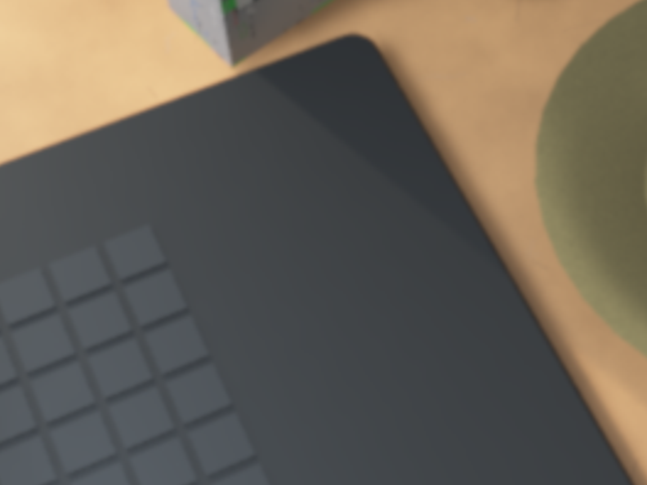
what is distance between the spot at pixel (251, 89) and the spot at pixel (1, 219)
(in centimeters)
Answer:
~9.7 cm
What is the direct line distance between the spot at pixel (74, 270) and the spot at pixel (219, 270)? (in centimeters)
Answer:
~4.7 cm
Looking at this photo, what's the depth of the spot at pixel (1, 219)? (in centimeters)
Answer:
~52.4 cm
